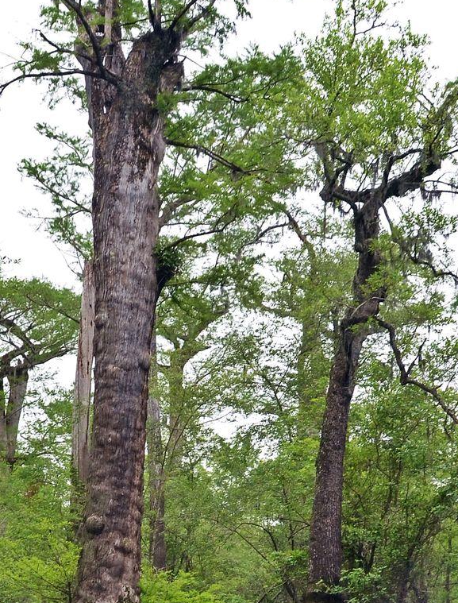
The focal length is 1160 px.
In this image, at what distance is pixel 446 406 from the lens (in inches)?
770

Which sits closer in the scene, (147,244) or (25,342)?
(147,244)

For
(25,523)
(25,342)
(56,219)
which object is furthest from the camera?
(25,342)

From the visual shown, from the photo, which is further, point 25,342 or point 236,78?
point 25,342

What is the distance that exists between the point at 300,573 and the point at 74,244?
33.7ft

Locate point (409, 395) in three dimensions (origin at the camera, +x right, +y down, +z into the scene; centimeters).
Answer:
(349, 181, 2291)

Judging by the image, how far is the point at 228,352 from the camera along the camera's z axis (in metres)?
31.3

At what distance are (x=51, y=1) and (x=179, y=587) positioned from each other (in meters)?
9.87

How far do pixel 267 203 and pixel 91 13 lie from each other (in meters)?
4.64

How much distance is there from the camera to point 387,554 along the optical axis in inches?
888

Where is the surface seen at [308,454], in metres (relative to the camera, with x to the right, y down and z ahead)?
(1.68, 3.25, 25.03)

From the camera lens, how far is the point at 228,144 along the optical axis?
2394cm

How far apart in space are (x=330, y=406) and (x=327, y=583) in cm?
319

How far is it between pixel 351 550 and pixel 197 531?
28.9 feet

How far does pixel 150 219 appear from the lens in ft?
57.6

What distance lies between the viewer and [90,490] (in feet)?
53.9

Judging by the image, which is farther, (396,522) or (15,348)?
(15,348)

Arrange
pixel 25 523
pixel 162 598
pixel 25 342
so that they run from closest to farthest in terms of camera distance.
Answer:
pixel 162 598 → pixel 25 523 → pixel 25 342

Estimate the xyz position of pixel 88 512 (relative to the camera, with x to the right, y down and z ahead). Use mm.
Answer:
(-1973, 2955, 16334)

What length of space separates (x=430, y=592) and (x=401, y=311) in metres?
14.3

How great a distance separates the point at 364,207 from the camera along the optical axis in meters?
22.0

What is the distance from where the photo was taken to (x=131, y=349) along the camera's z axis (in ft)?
55.0

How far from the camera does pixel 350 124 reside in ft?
68.1
